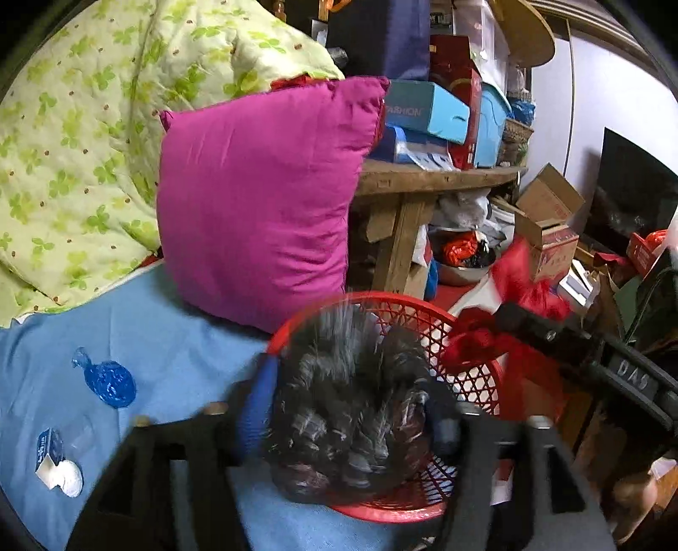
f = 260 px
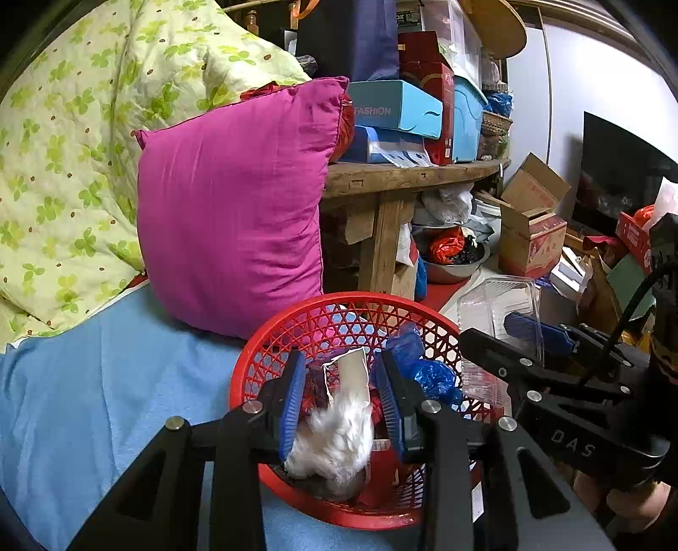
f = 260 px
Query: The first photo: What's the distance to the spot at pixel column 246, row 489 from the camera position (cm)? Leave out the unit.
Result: 21.7
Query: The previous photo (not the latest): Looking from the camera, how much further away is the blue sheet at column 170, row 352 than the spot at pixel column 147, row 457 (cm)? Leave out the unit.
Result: 30.8
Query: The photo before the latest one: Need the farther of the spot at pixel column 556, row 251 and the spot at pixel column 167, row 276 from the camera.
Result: spot at pixel column 556, row 251
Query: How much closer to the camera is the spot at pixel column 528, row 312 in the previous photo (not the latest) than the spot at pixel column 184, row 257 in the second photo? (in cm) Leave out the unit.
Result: 18.3
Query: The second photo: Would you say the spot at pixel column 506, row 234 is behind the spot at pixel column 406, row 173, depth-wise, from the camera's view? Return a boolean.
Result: True
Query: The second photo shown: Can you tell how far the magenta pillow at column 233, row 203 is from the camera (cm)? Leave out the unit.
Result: 26.3
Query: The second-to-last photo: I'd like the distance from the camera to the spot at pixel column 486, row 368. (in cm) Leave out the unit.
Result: 24.2
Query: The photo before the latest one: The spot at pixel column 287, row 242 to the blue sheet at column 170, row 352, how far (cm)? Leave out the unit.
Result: 28.3
